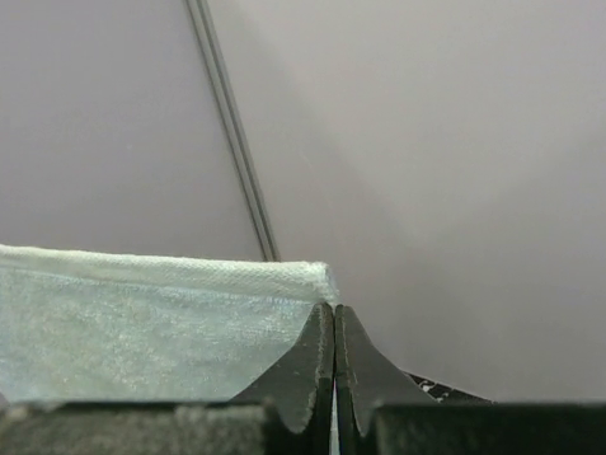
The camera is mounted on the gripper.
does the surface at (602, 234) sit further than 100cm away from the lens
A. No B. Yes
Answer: A
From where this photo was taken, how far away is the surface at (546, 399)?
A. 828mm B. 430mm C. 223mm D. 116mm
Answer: A
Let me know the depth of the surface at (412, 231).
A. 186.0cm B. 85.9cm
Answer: B
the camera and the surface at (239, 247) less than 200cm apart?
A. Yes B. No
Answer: A
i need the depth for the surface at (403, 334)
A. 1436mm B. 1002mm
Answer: B
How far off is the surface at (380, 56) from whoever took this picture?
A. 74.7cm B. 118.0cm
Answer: A
